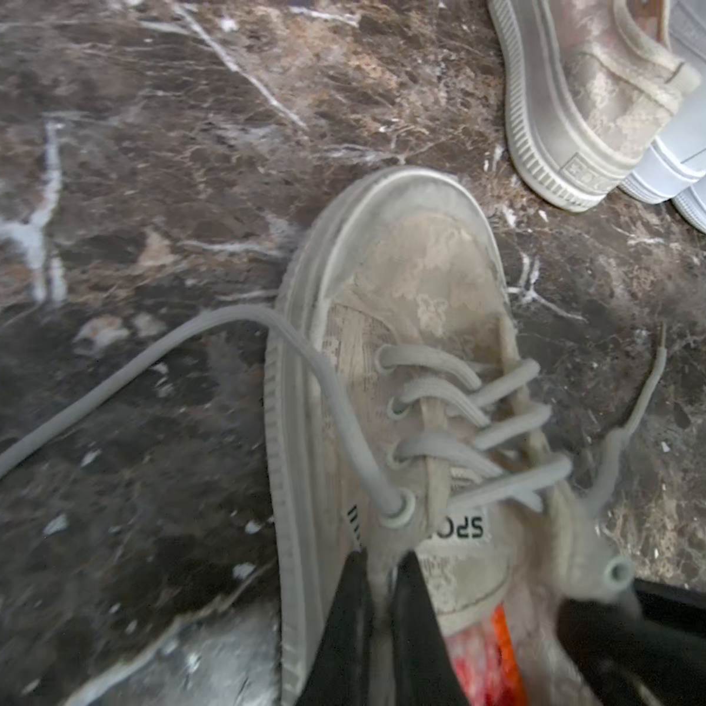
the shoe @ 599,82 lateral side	right
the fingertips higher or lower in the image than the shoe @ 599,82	lower
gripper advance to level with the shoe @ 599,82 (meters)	0.19
